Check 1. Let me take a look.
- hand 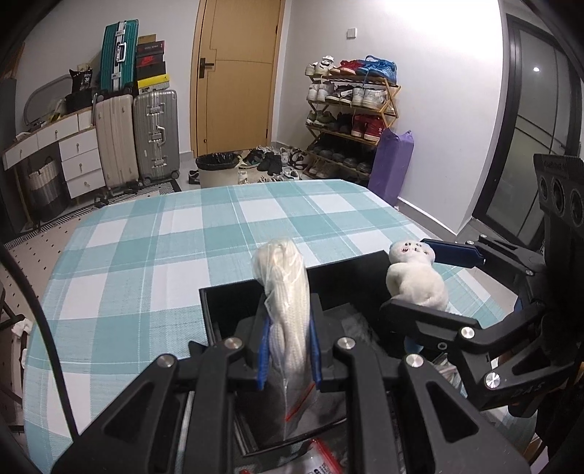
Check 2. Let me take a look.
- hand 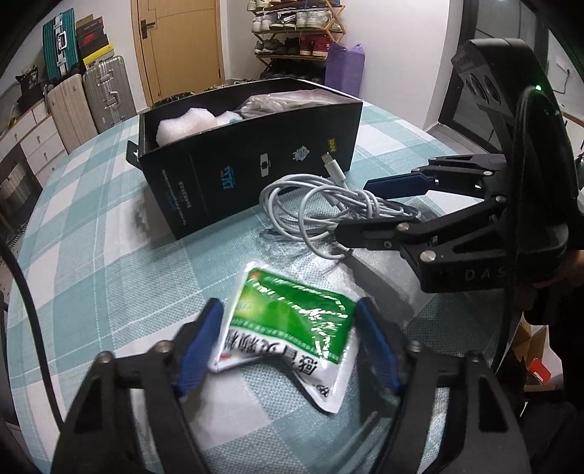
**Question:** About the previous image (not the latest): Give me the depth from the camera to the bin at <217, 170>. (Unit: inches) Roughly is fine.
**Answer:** About 42in.

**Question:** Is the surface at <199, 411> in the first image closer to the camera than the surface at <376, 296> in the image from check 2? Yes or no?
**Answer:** Yes.

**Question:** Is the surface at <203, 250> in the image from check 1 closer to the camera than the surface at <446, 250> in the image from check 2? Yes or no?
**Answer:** No.

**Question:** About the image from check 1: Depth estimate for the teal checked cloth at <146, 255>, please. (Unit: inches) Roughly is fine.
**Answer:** About 11in.

